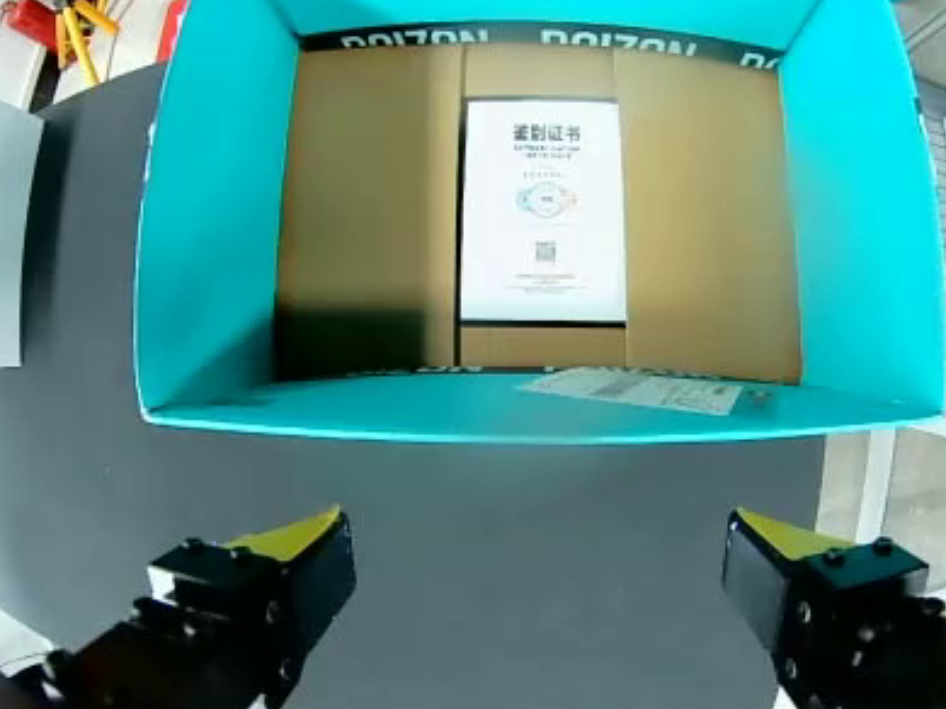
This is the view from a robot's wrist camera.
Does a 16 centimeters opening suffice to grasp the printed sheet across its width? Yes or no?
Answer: yes
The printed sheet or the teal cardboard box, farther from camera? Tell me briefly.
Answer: The printed sheet lies farther out.
